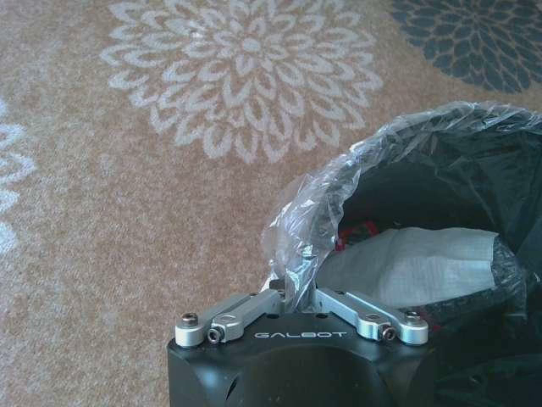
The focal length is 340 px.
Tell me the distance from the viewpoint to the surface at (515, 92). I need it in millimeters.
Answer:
About 611 mm
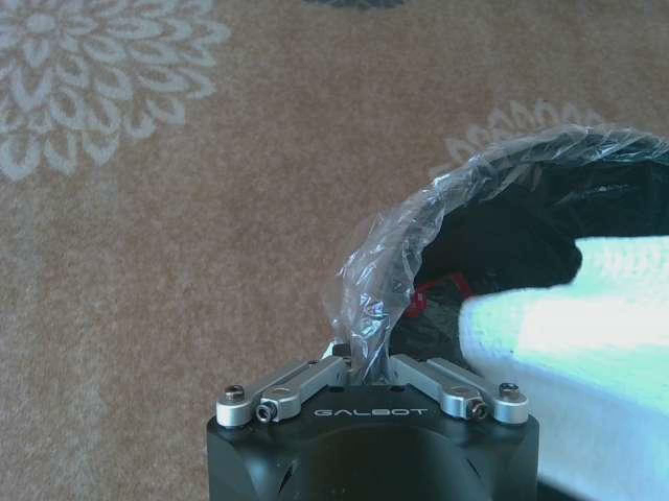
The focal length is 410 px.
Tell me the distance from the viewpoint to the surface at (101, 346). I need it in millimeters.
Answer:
About 404 mm
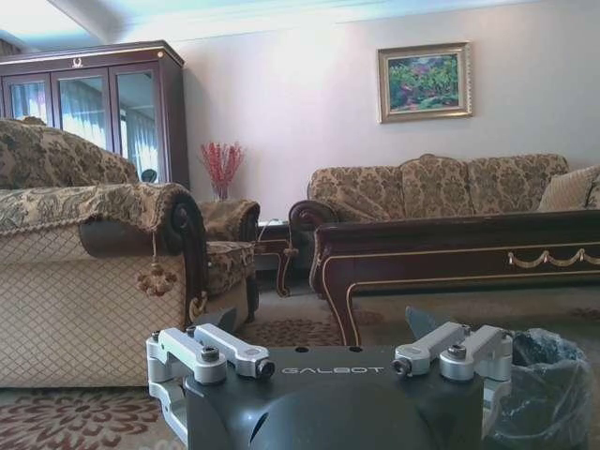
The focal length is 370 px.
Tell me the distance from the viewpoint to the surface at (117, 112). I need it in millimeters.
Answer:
About 3079 mm
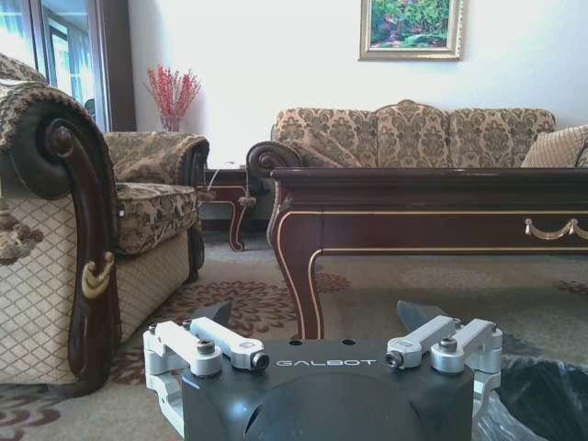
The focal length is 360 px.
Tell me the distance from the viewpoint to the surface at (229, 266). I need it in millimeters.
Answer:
About 1893 mm
